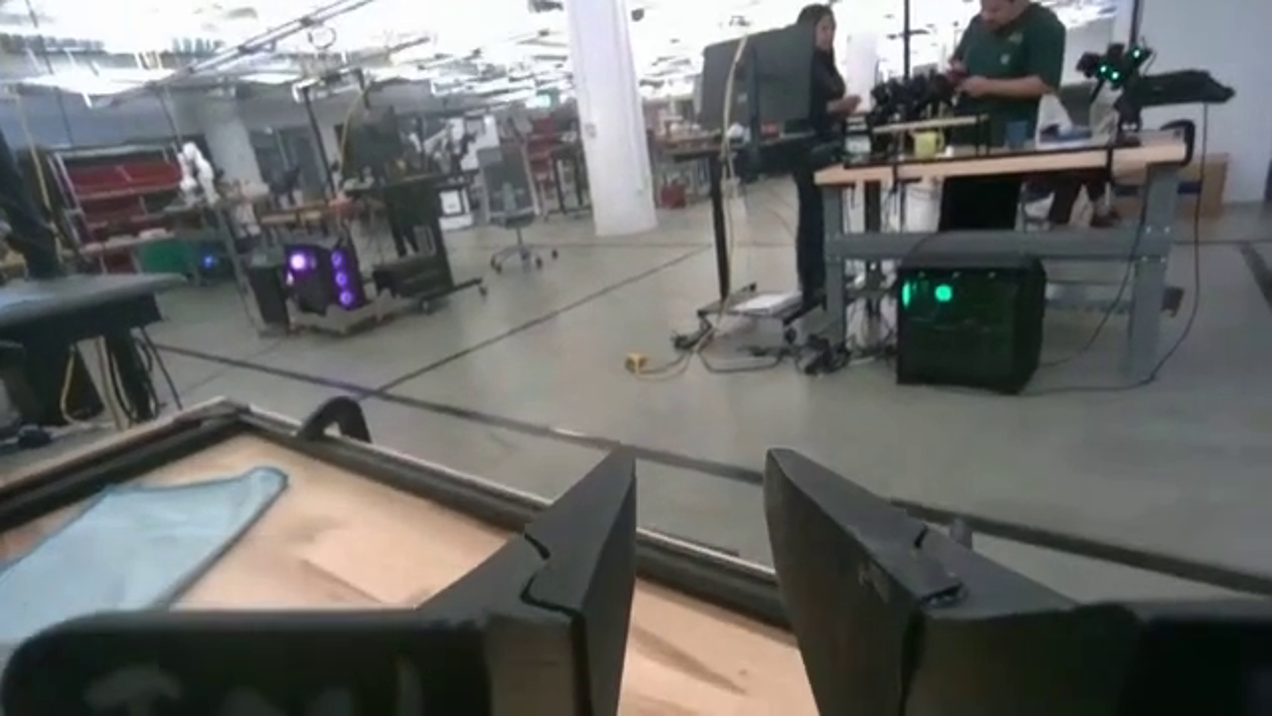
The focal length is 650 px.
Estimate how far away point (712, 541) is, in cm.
179.5
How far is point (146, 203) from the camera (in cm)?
487.5
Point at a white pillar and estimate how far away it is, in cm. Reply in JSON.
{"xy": [611, 116], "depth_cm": 538.3}
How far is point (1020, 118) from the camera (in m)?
2.68
